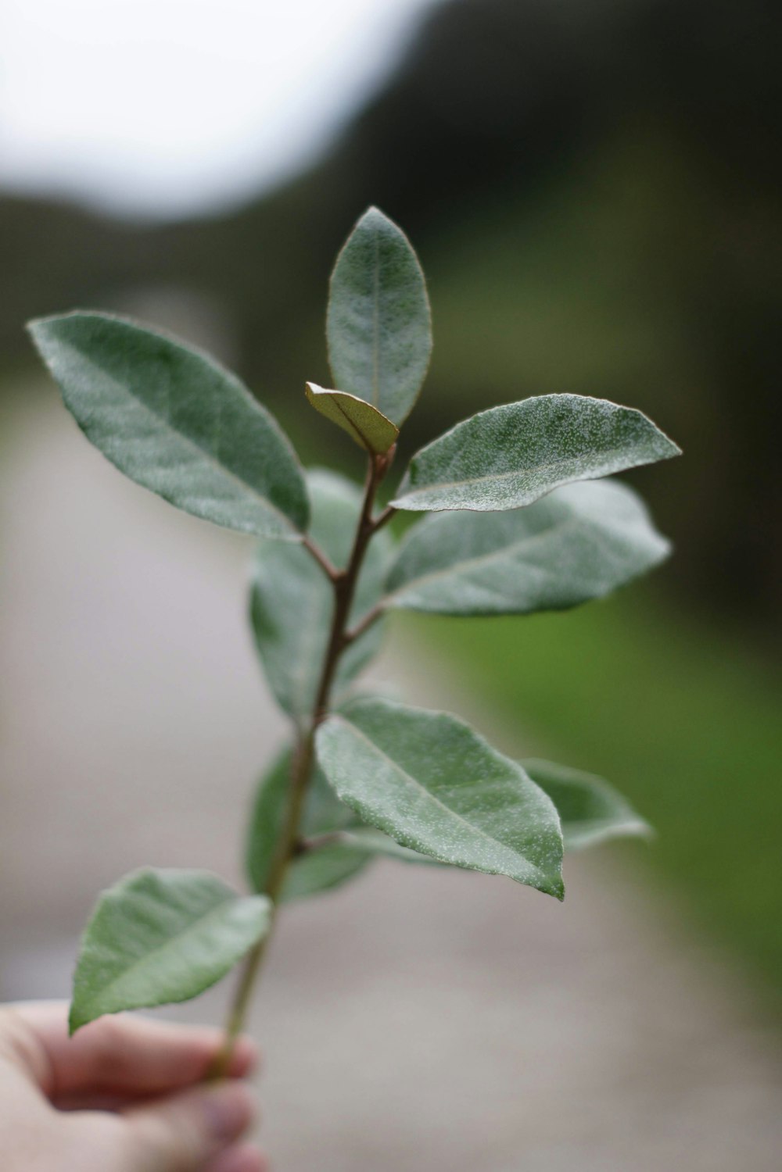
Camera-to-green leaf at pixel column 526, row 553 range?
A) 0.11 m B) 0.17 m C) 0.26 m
C
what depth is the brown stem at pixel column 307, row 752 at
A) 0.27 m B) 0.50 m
A
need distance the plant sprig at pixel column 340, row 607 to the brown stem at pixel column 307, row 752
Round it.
0.04 m
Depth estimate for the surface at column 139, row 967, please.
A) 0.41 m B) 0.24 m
B
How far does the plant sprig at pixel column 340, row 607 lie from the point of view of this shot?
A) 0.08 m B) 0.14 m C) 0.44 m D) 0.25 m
D
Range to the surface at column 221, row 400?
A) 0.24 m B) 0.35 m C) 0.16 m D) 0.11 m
A
